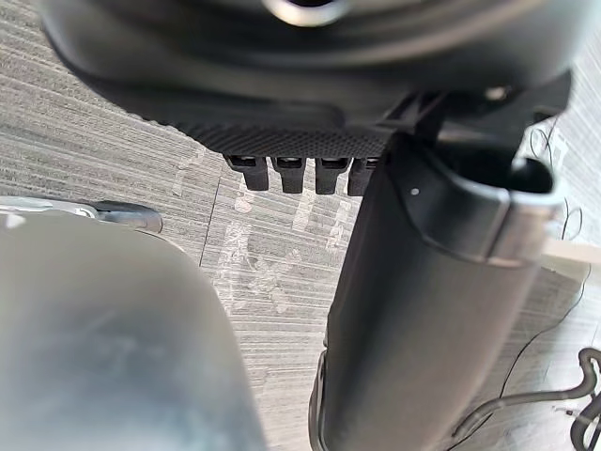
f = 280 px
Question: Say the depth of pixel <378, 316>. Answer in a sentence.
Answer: The camera sees pixel <378, 316> at a depth of 5.4 centimetres.

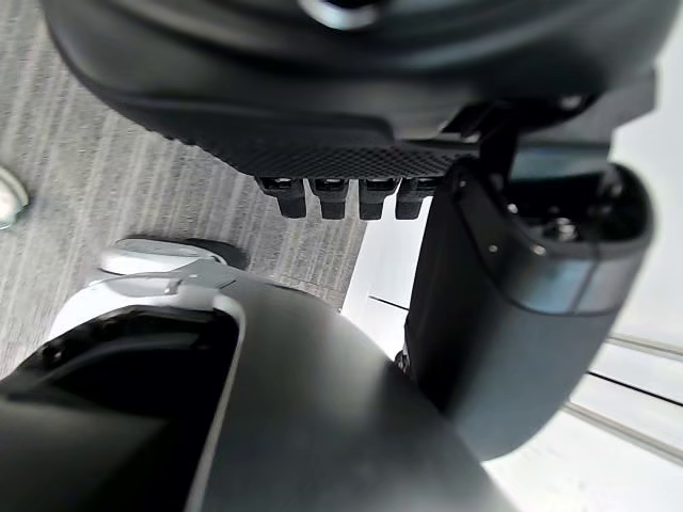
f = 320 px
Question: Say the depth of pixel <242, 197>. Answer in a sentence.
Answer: The camera sees pixel <242, 197> at a depth of 56.9 centimetres.

